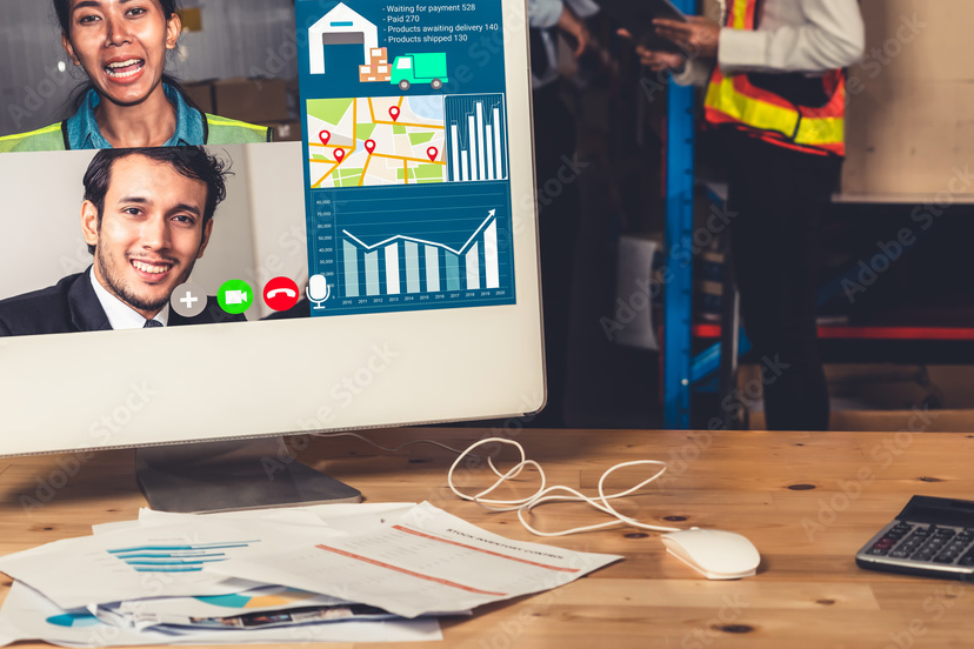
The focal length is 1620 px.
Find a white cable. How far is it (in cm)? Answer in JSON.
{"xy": [541, 492], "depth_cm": 125.9}
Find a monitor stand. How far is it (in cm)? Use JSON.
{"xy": [233, 479], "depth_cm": 130.3}
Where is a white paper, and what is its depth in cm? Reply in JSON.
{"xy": [173, 554], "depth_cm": 113.8}
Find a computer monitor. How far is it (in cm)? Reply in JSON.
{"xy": [245, 205], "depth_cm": 125.2}
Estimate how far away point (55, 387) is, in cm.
122.1
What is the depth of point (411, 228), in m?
1.28
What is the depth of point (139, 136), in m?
1.24
